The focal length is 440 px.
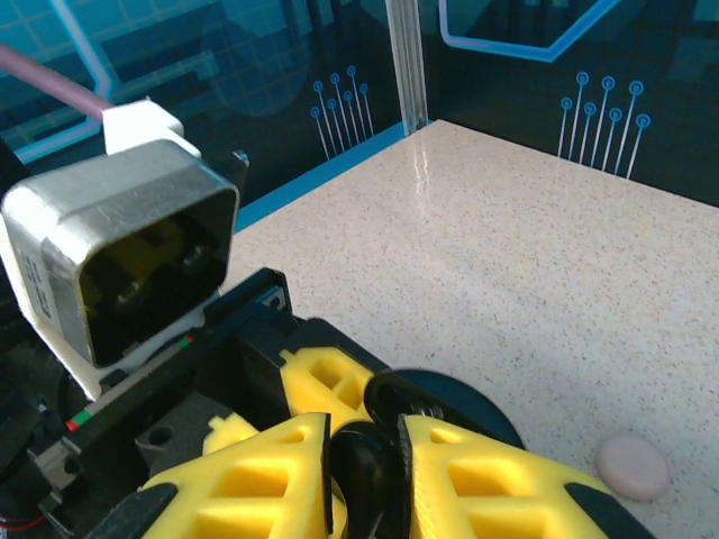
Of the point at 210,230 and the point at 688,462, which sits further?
the point at 688,462

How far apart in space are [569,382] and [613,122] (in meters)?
0.391

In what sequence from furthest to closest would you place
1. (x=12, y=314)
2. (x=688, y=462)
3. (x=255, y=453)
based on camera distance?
(x=688, y=462) → (x=12, y=314) → (x=255, y=453)

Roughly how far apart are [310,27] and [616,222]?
1.796ft

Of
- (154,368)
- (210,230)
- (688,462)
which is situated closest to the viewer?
(210,230)

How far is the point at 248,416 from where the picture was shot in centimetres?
15.3

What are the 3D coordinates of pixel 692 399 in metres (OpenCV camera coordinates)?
(0.291, 0.110, 0.383)

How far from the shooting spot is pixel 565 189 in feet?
2.074

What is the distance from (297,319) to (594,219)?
1.775 feet

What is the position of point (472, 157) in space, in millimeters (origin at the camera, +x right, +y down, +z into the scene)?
(188, -196, 742)

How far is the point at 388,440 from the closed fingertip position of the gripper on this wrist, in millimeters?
8

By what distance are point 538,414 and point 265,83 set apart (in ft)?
2.034

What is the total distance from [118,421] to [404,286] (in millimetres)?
449

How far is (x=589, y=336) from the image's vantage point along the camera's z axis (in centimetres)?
44.8

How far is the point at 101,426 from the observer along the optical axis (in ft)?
0.382

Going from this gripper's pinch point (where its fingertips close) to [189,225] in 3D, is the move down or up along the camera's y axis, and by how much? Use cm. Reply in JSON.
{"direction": "up", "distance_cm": 4.6}

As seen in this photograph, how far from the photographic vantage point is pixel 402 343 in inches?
19.22

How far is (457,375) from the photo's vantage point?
17.49 inches

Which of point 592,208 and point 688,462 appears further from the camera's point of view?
point 592,208

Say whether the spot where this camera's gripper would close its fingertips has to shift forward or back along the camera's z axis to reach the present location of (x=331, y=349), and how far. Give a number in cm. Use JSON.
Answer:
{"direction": "forward", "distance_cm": 4.7}

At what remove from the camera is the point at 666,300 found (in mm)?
462

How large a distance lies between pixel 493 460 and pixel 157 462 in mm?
87

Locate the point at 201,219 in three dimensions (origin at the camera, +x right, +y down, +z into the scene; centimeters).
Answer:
(-3.8, -1.3, 10.4)

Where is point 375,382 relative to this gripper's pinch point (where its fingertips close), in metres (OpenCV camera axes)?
(0.003, -0.005, 0.026)

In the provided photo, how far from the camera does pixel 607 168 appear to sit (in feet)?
2.105

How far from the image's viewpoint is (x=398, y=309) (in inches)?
20.64
